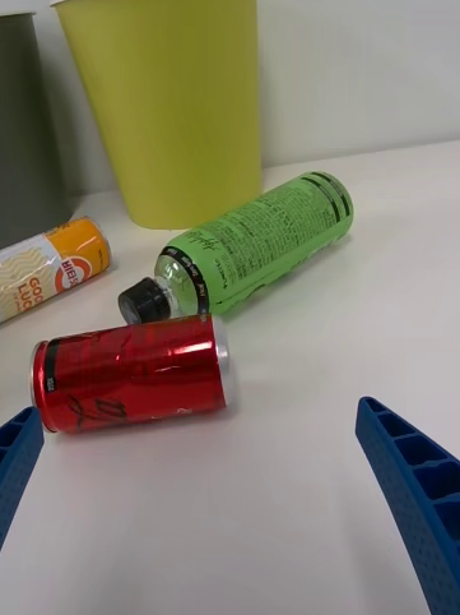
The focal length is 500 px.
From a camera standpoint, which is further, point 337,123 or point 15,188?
point 337,123

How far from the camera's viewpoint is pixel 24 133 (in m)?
0.502

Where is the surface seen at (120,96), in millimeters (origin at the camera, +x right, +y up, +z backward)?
(-101, 195, -443)

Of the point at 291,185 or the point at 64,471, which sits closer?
the point at 64,471

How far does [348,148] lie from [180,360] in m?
0.491

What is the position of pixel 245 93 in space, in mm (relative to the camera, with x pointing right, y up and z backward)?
(15, 209, -475)

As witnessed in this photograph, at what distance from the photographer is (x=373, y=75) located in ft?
1.961

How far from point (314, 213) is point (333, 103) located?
0.304 meters

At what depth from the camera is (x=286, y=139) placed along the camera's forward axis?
2.105 ft

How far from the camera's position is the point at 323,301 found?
0.367 metres

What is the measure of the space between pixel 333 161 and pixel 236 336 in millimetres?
376

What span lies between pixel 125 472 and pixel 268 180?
1.429 feet

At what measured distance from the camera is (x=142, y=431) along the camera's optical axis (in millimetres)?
282

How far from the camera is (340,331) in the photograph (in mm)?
335

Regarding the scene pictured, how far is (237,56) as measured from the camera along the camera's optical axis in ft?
1.466

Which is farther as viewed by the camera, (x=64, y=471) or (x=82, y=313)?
(x=82, y=313)

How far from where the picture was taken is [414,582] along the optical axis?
19.8 cm

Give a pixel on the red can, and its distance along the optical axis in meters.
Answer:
(129,374), 0.258 meters
